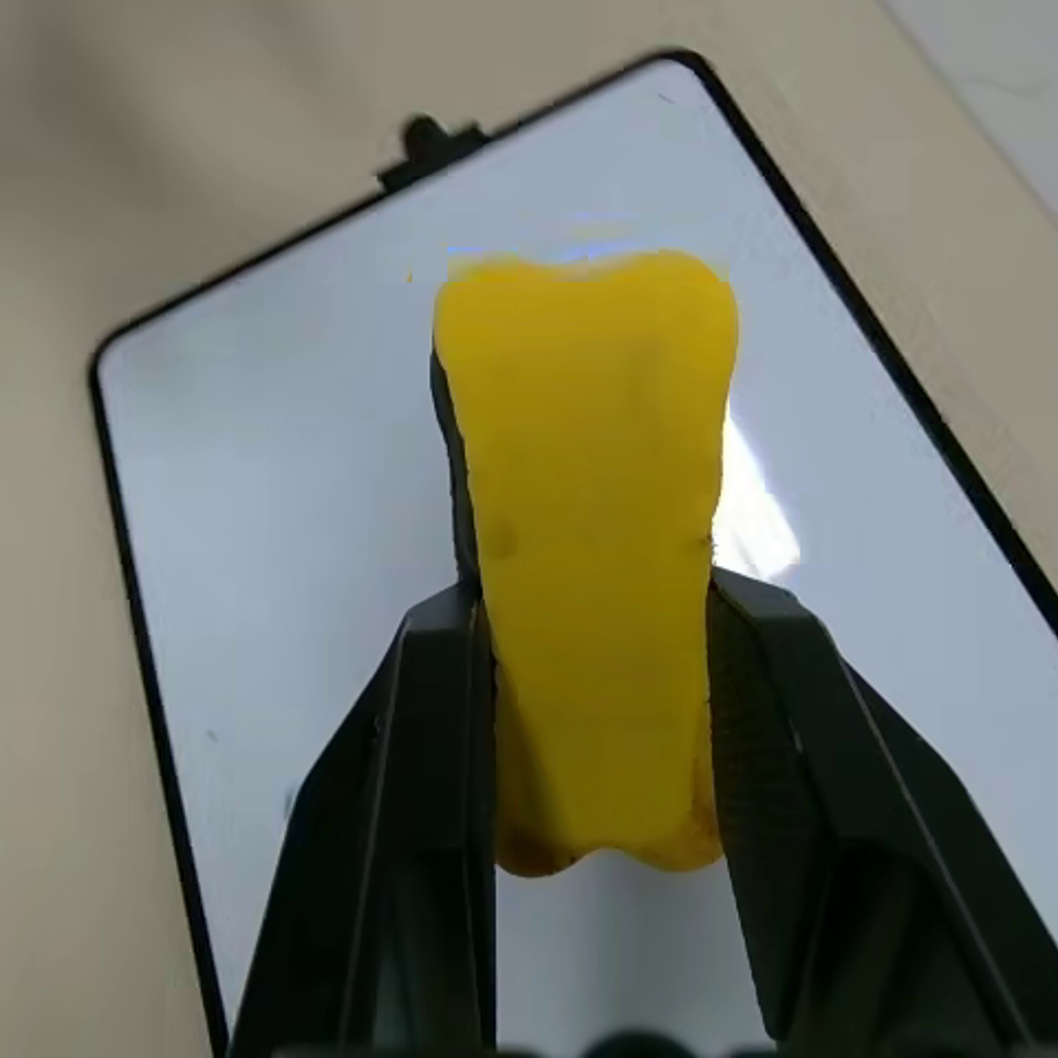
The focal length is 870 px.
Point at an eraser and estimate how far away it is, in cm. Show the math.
Position in the image: (585, 532)
Edges: (583, 260), (598, 849)
Apparent size = √((598 − 583)² + (849 − 260)²) = 589 px
Physical size ≈ 6.0 cm
Distance = focal length × physical size ÷ apparent size = 870 × 6.0 ÷ 589 = 8.9 cm
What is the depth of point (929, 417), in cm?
17.7
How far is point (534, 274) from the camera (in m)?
0.089
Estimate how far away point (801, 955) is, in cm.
6.8
